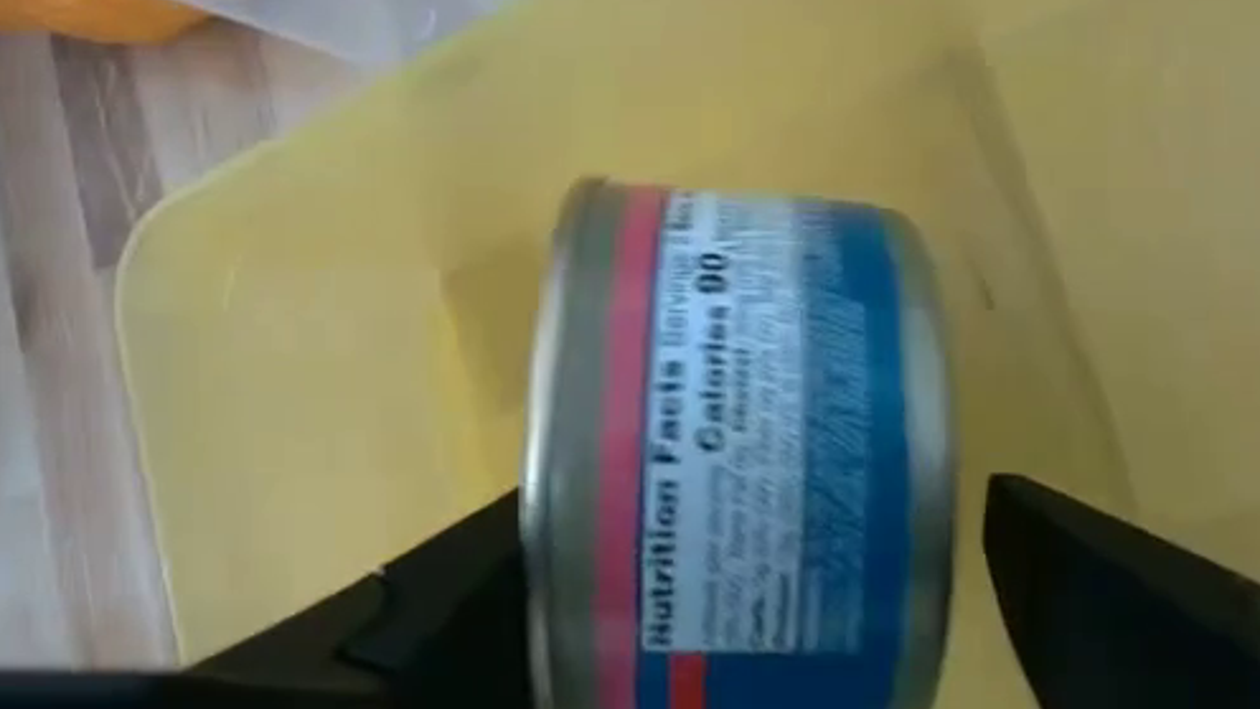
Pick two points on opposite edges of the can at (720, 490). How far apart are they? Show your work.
Physical size ≈ 4.3 cm
Edge pixels: (521, 478), (952, 506)
Apparent size = √((952 − 521)² + (506 − 478)²) = 432 px
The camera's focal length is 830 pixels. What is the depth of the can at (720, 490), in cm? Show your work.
Distance = focal length × physical size / apparent size = 830 × 4.3 / 432 = 8.3 cm
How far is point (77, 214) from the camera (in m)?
0.266
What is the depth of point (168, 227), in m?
0.151
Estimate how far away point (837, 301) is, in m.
0.087
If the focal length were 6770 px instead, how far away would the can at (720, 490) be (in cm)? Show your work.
Distance = focal length × physical size / apparent size = 6770 × 4.3 / 432 = 67.4 cm
